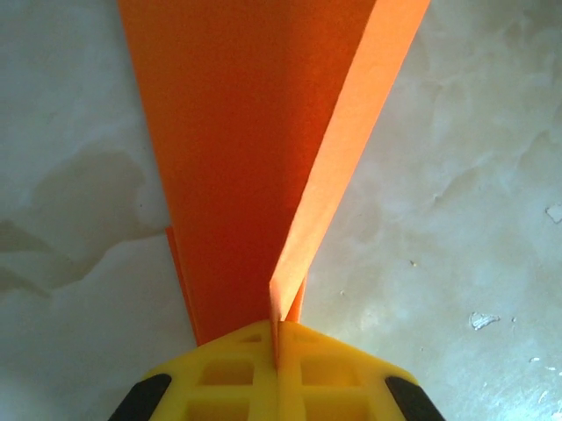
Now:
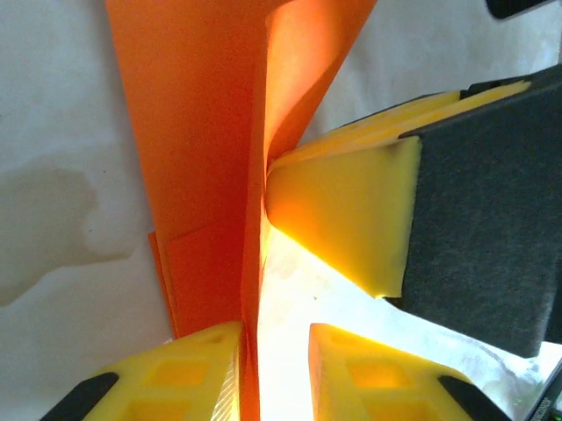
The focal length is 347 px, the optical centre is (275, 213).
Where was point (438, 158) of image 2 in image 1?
moved
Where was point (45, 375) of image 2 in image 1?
[123, 344]
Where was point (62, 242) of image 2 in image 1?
[118, 218]
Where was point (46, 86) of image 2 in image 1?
[83, 81]
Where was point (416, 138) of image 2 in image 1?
moved
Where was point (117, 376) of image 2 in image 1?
on the gripper
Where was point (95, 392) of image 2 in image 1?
on the gripper
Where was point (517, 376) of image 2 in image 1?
out of view
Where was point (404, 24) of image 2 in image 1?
out of view
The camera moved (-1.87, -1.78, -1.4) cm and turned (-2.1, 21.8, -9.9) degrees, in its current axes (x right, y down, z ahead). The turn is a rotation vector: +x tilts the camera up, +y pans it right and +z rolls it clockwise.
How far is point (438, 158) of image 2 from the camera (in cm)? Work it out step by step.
In image 1: it moved, so can't triangulate
Depth ≈ 6.3 cm
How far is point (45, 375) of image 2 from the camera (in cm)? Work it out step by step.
In image 1: (123, 344)
Lens distortion: small
Without the rotation = (123, 344) rotated by (2.1, -21.8, 9.9) degrees = (-102, 319)
Parallax in x = -102 - 45 = -147 px
Pixels from centre = -102 - 275 = -377 px
Depth = (focal length · move right - pixels from centre · move ahead) / parallax = (347 · (-1.87) - (-377) · (-1.4)) / (-147) = (-648.89 - 527.8) / (-147) = -1176.69 / (-147) = 8.0 cm
